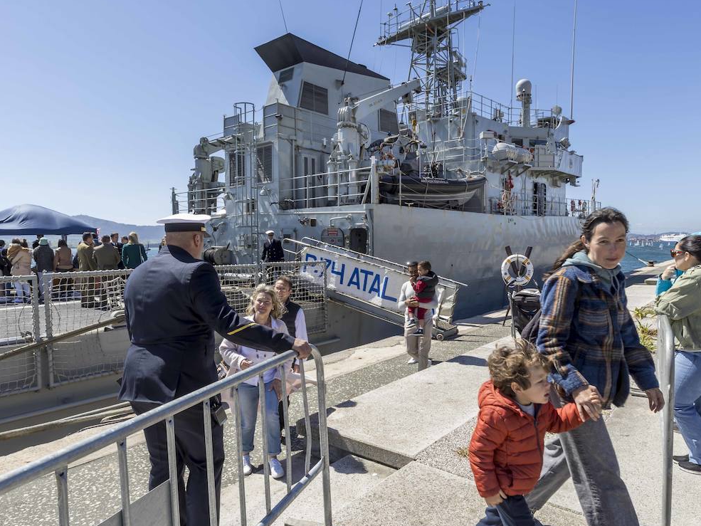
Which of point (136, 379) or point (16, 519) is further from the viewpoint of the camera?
point (16, 519)

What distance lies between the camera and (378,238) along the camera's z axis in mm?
12041

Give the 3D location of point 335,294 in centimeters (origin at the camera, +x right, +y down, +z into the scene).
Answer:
(-32, 67, 1032)

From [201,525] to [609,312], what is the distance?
233 cm

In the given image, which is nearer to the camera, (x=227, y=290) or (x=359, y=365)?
(x=359, y=365)

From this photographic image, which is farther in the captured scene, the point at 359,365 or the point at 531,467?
the point at 359,365

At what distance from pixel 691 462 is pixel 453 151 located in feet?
55.8

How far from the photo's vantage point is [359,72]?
63.6ft

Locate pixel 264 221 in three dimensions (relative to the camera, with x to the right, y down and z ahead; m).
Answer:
(-2.75, -1.36, 15.21)

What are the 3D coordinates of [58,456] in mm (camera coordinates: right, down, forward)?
(-843, 559, 1386)

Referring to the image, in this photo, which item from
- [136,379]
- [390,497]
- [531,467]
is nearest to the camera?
[531,467]

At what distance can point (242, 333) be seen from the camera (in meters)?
2.40

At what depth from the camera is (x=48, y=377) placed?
660 cm

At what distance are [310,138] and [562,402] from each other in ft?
49.5

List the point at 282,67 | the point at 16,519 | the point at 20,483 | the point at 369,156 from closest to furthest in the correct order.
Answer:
the point at 20,483 < the point at 16,519 < the point at 369,156 < the point at 282,67

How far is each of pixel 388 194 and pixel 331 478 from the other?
10.5 meters

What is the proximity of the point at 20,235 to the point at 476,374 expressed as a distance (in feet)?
46.8

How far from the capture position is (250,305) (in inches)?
159

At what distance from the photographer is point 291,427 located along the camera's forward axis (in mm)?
4635

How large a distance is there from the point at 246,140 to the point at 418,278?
438 inches

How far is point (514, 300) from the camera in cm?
516

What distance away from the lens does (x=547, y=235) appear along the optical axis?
19.8 meters

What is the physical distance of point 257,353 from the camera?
4.12 m
